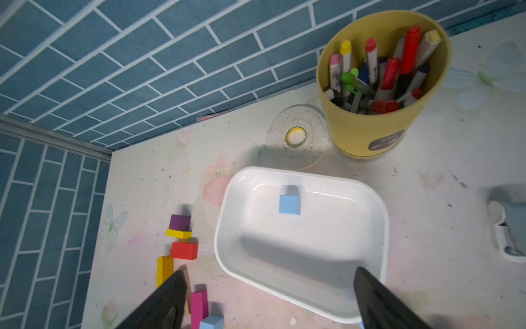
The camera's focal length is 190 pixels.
**If a banner gradually covered the image from the top down, which of the tape roll or the small cube at (289, 201) would be hidden first?**
The tape roll

**Scanning the photo from top to bottom, which of the small cube at (289, 201) or the tape roll would you reach first?**
The tape roll

**Is the tape roll inside a full-height crop that spans from the image's left edge to the gripper?**
No

